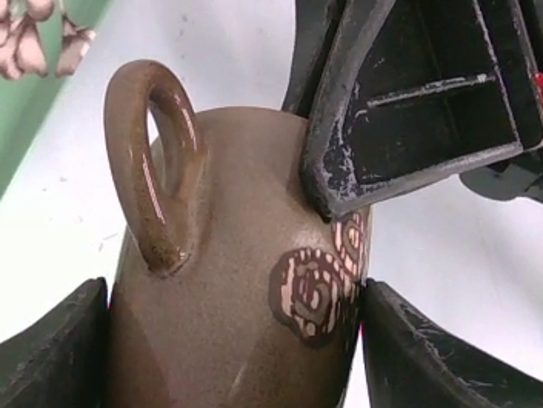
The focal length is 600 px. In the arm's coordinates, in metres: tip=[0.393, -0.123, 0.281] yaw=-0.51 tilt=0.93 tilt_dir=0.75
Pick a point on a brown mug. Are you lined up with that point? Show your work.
Brown mug: pixel (236, 291)
Where the gripper would land, going straight down: (239, 291)
Offset right in the picture ≈ -0.011 m
Offset up in the picture ≈ 0.004 m
Picture right, in the arm's axes = (cos(yaw), sin(yaw)) = (cos(-0.51), sin(-0.51)) = (0.873, -0.488)
Picture up, in the arm's axes = (-sin(yaw), cos(yaw)) = (0.488, 0.873)
Move = offset right * picture right + offset up * picture up = -0.011 * (0.873, -0.488) + 0.004 * (0.488, 0.873) = (-0.008, 0.009) m
Goal = tip + move = (0.393, -0.123) + (-0.008, 0.009) = (0.385, -0.114) m
Distance to move = sqrt((-0.008)^2 + 0.009^2) = 0.012 m
Lined up (within 0.02 m)? 0.012 < 0.02, so yes
